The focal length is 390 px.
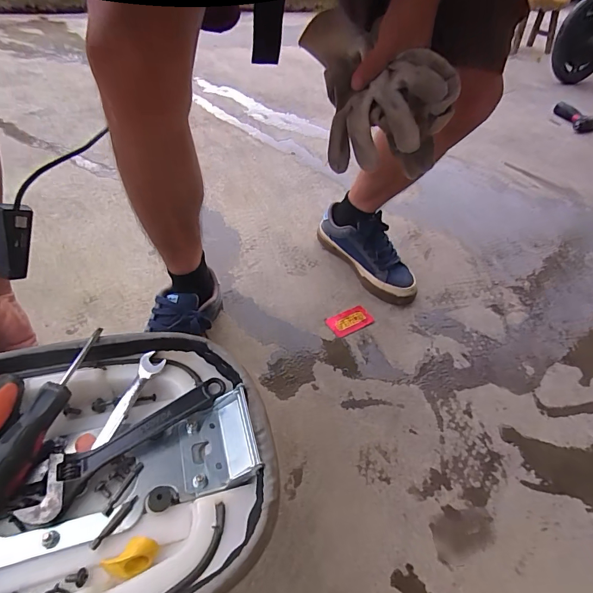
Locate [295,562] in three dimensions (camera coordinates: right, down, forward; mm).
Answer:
(-1, 322, 472)

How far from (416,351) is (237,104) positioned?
1.12 metres

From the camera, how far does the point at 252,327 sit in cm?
72.5

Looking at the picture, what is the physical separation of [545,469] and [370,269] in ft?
1.45

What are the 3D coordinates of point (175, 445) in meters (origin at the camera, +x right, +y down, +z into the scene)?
(-0.122, 0.151, 0.393)

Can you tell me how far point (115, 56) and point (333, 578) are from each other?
59.3 centimetres

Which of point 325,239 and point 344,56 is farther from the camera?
point 325,239

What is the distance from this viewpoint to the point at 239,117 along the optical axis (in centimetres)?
133.6

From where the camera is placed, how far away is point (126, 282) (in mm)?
782

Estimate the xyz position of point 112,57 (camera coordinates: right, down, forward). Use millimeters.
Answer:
(-157, -204, 333)

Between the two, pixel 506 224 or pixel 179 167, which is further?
pixel 506 224

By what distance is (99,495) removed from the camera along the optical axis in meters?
0.35

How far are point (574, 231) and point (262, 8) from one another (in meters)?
1.00

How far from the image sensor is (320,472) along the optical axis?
0.56m

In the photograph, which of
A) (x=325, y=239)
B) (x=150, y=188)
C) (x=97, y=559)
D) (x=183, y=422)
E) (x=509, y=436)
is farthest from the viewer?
(x=325, y=239)

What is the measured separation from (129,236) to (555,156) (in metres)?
1.39

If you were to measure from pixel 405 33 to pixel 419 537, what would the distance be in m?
0.61

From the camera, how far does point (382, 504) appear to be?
0.54 m

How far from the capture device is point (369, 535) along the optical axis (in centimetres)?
50.6

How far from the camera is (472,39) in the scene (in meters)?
0.46

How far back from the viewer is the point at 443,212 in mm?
1044

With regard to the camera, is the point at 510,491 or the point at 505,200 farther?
the point at 505,200

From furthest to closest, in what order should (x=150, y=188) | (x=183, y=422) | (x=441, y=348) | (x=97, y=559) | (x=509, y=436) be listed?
(x=441, y=348) > (x=509, y=436) > (x=150, y=188) > (x=183, y=422) > (x=97, y=559)
